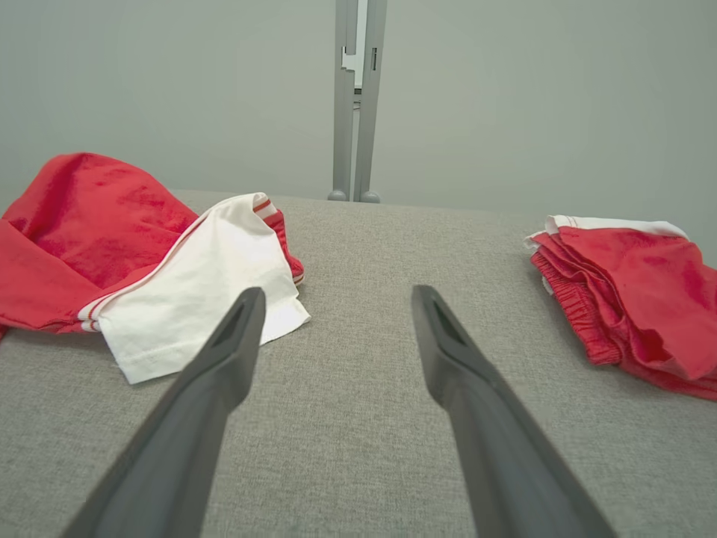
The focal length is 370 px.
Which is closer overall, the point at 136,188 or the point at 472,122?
the point at 136,188

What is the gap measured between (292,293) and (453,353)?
0.657 feet

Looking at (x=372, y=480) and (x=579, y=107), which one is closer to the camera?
(x=372, y=480)

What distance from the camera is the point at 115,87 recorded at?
0.66m

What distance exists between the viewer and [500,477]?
62 mm

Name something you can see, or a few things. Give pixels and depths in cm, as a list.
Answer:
- white sleeve (198, 299): 23.4 cm

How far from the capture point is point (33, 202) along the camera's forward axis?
25.9 centimetres

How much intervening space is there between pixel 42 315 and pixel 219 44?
0.59m

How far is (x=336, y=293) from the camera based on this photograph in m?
0.30

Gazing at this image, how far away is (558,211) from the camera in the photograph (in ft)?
2.58

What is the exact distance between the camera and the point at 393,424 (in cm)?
21.3

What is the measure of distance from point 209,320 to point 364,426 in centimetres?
11.9

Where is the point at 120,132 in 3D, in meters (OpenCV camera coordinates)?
(-0.494, -0.285, 0.714)

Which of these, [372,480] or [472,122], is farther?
[472,122]

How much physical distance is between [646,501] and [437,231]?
0.27m

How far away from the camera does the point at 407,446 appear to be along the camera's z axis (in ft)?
0.67

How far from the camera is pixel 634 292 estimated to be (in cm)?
26.1

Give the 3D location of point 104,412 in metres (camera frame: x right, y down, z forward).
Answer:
(-0.148, 0.084, 0.200)
